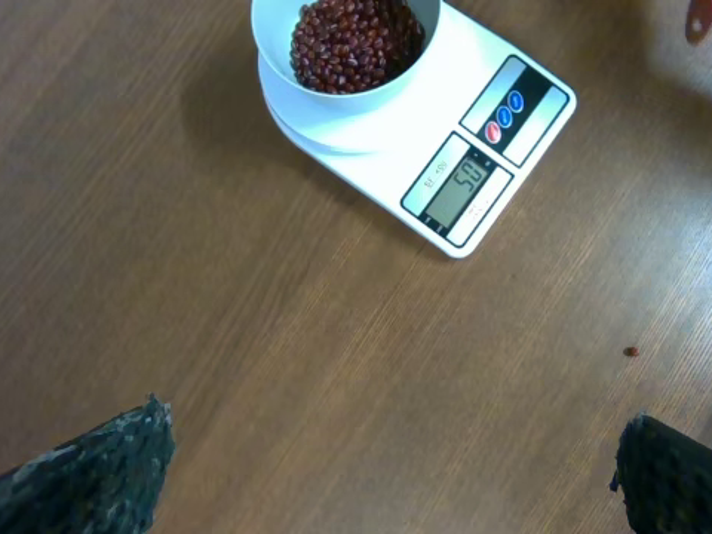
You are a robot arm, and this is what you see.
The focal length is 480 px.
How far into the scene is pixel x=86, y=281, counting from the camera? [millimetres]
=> about 396 mm
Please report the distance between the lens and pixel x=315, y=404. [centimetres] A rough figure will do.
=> about 35 cm
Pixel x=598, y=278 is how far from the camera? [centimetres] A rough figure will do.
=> about 33 cm
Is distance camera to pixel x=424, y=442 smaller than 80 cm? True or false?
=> true
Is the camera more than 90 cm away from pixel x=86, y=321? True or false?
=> false
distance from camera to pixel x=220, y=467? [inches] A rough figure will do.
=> about 14 in
